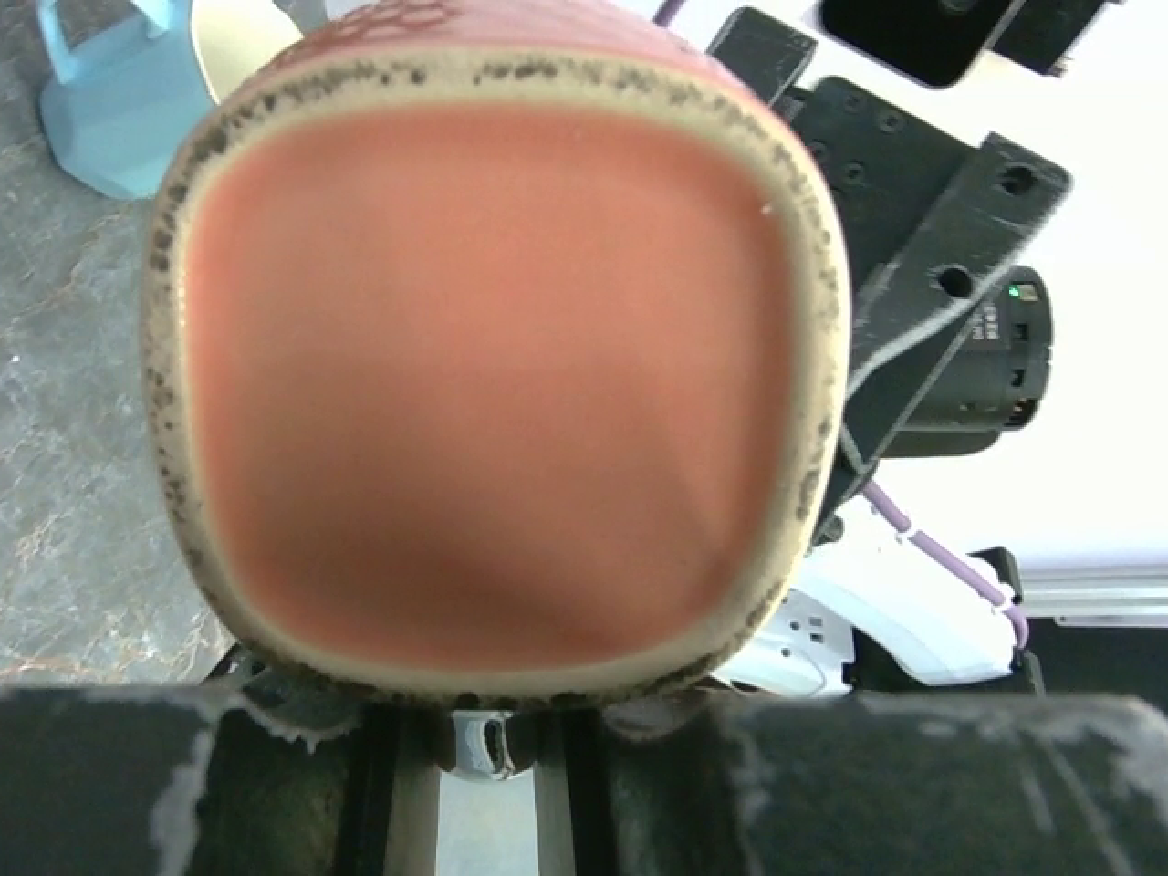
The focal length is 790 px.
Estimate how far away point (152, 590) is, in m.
0.405
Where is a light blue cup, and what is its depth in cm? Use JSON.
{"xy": [143, 81], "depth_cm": 33.3}
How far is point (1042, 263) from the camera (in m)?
0.609
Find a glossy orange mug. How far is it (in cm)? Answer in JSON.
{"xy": [497, 287], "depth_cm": 6.4}
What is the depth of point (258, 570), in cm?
7.1
